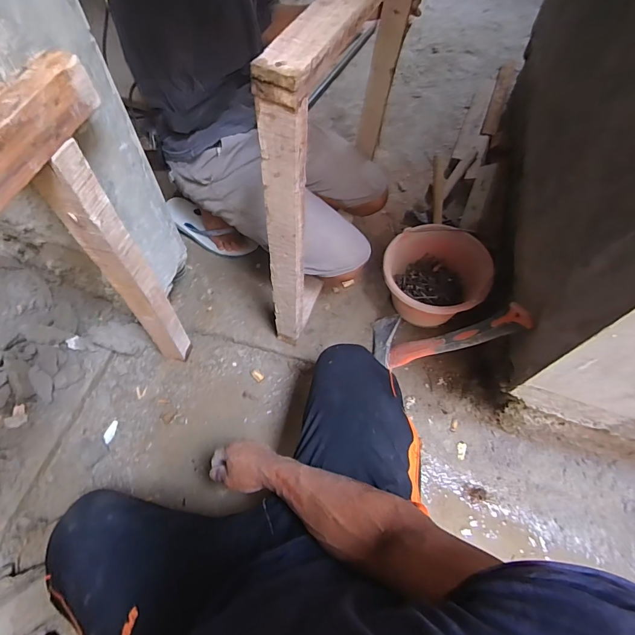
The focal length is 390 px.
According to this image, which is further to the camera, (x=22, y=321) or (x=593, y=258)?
(x=22, y=321)

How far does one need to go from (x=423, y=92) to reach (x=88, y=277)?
4.306 feet

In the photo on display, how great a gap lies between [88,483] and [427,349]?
0.760 metres

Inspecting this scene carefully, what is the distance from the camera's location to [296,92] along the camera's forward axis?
418 mm

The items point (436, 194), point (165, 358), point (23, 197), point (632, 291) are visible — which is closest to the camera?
point (632, 291)

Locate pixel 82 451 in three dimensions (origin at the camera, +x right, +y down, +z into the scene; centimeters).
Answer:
(-49.9, 28.6, 82.1)

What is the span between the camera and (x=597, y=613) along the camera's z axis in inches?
8.43

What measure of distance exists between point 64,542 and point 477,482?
2.513ft

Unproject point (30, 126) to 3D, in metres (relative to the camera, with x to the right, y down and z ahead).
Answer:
(-0.297, -0.197, 0.398)

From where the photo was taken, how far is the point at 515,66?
4.757 ft

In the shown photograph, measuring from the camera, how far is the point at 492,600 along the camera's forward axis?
244mm

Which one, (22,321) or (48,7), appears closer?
(48,7)

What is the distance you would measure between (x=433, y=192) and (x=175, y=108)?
0.728m

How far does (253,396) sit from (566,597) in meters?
0.746

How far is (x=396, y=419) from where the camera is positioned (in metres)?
0.621

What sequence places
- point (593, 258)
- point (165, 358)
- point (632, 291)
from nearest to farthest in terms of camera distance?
point (632, 291) < point (593, 258) < point (165, 358)

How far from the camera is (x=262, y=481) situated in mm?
584

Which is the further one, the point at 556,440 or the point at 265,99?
the point at 556,440

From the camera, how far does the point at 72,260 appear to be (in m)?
0.787

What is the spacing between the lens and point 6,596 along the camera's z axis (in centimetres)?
67.7

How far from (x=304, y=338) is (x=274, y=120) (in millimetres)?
574

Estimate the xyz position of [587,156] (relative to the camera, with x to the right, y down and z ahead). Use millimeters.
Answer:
(443, -264, 634)

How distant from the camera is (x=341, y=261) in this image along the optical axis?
2.661 feet
